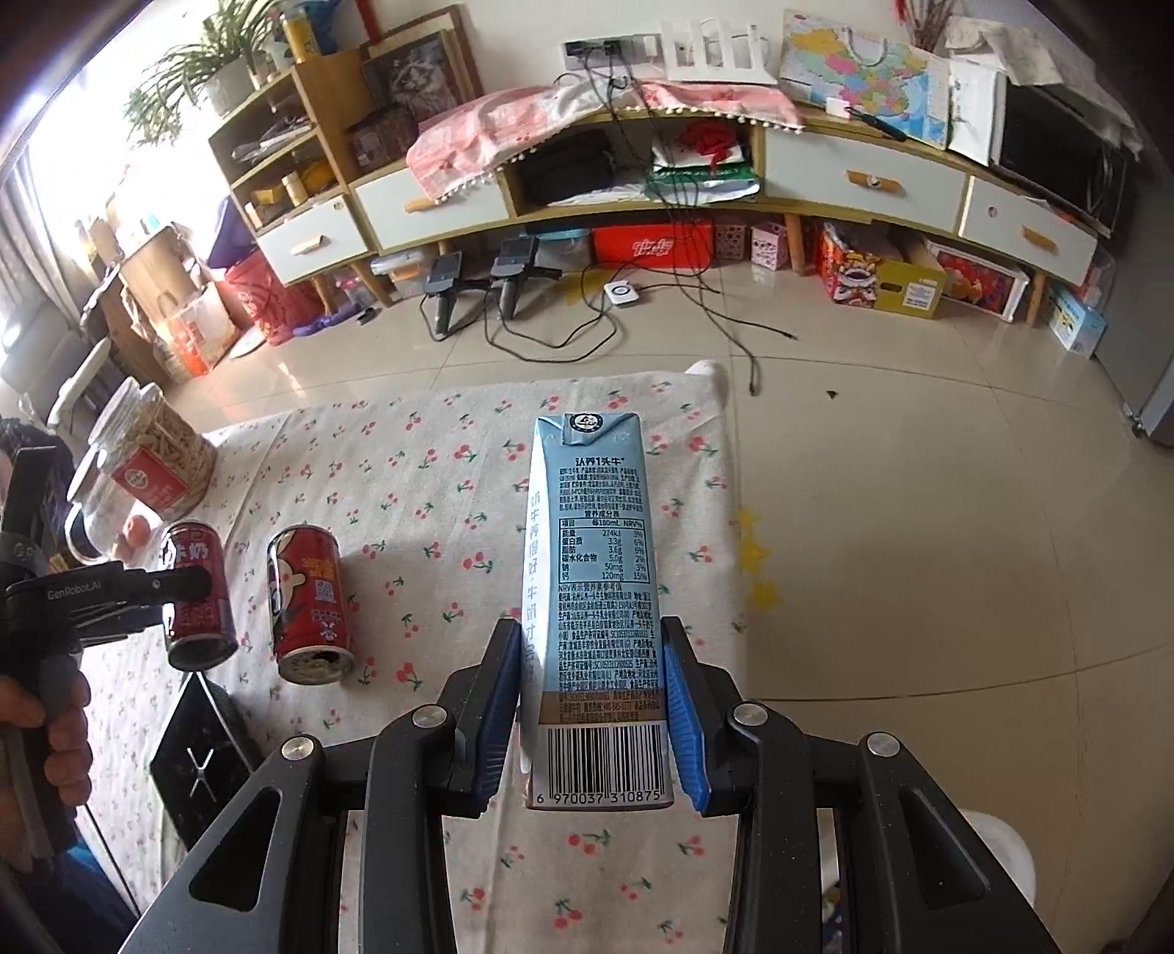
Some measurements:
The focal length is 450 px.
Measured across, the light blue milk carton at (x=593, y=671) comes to 3 cm.
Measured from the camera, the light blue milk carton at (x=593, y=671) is 10 cm away.
